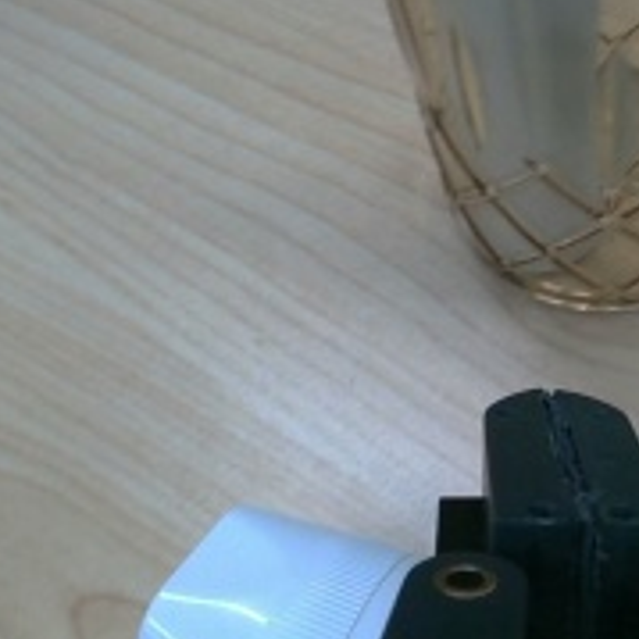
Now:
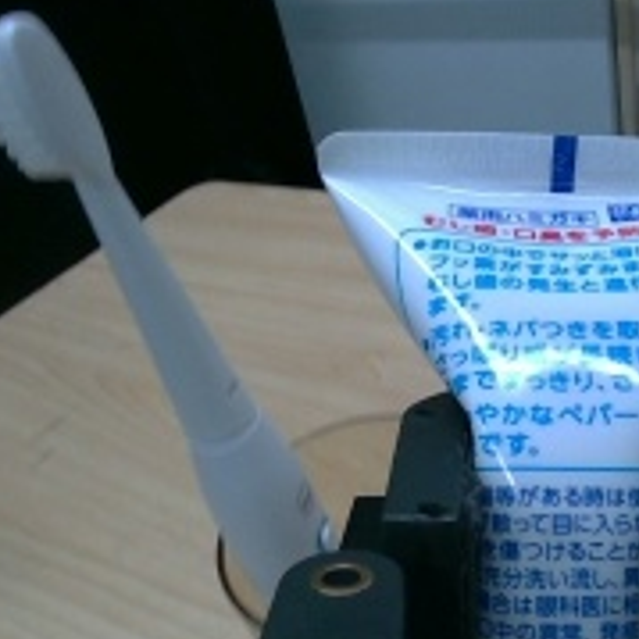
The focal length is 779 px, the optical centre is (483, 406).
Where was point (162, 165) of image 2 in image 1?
out of view
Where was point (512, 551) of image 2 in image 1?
moved
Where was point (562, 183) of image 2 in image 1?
out of view
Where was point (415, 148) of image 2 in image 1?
out of view
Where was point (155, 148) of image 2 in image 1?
out of view
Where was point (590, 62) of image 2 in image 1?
out of view
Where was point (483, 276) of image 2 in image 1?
out of view
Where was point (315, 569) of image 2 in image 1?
on the gripper
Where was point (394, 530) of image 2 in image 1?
on the gripper
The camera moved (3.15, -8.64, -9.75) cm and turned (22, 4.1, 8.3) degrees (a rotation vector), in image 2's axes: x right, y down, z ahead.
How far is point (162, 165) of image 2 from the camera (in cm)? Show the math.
Match in image 1: out of view, so can't triangulate
Estimated depth: about 150.9 cm
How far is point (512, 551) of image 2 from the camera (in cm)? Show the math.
Match in image 1: it moved, so can't triangulate
Estimated depth: about 8.5 cm
